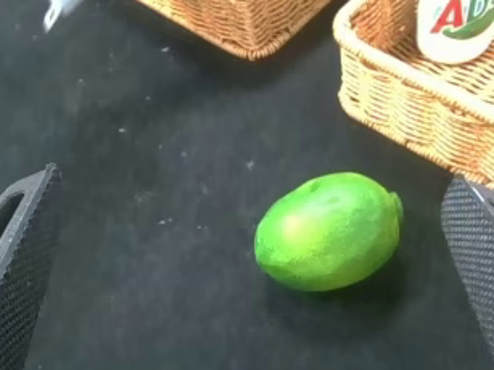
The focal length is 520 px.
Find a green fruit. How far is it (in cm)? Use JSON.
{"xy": [330, 226], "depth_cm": 27.3}
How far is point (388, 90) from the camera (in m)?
0.324
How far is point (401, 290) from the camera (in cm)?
30.4
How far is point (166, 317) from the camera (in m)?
0.334
